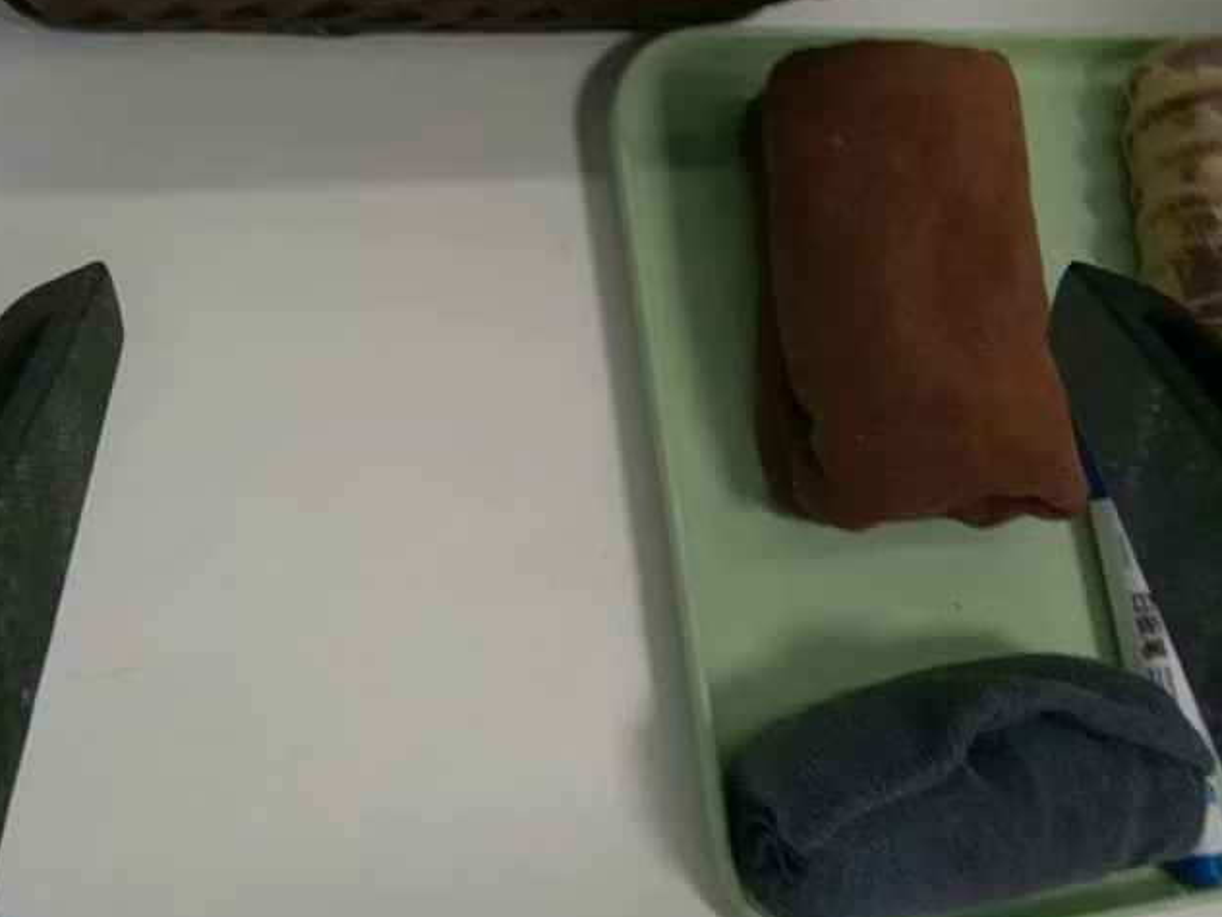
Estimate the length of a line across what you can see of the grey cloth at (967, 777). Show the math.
Physical size ≈ 5.6 cm
Endpoints: (945, 668), (992, 901)
Size in the image = √((992 − 945)² + (901 − 668)²) = 238 px
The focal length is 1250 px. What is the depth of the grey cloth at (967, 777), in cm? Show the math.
Depth = focal length × physical size ÷ size in the image = 1250 × 5.6 ÷ 238 = 29.4 cm
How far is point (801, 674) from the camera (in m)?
0.35
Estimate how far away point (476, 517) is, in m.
0.34
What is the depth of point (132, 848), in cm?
30.4
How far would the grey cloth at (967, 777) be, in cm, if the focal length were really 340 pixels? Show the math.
Depth = focal length × physical size ÷ size in the image = 340 × 5.6 ÷ 238 = 8.0 cm
